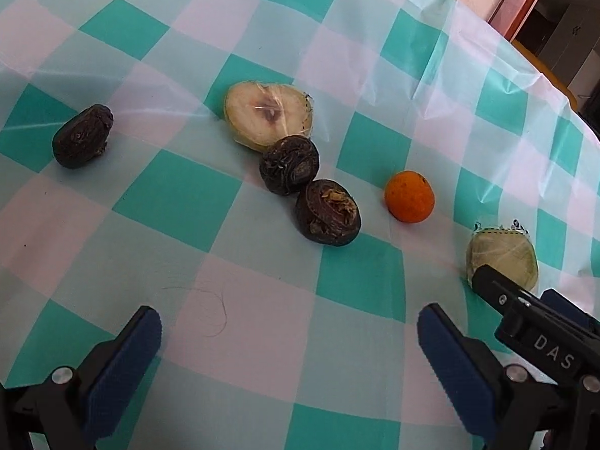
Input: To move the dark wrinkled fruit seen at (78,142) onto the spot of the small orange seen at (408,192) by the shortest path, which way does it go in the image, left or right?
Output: right
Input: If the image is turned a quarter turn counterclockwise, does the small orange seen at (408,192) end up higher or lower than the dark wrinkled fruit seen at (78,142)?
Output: higher
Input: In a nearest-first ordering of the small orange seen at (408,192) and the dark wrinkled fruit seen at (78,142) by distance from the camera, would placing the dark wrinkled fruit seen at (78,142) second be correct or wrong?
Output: wrong
